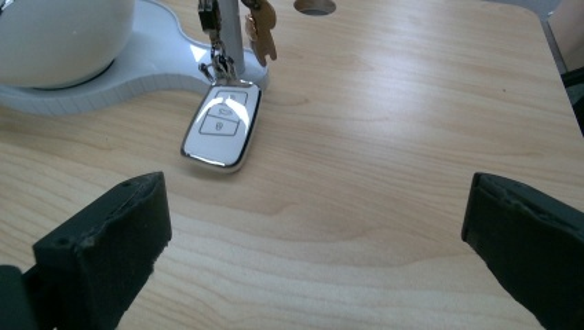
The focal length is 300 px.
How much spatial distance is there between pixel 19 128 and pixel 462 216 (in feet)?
1.037

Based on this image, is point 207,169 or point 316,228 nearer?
point 316,228

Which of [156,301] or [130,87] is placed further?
[130,87]

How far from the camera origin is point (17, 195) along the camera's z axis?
186 millimetres

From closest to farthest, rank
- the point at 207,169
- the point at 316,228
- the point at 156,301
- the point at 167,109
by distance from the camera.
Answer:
the point at 156,301 → the point at 316,228 → the point at 207,169 → the point at 167,109

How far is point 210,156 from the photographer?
18.8 cm

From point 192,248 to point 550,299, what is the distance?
15.5cm

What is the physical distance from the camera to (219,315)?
5.88 inches

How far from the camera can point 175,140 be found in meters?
0.217

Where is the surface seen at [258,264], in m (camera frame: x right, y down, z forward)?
(-0.018, 0.055, 0.165)

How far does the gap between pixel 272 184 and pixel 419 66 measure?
19.0 cm

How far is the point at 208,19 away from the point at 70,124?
137 millimetres

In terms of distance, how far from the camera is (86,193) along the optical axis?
0.620 ft

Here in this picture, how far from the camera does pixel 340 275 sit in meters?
0.163

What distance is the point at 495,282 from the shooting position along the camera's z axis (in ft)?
0.534

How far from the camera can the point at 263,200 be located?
0.190 m

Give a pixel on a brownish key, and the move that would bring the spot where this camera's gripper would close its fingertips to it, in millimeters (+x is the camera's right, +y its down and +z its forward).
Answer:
[262,32], offset (-29, -105, 103)

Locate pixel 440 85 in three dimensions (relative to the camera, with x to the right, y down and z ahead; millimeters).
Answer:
(133, -71, 264)
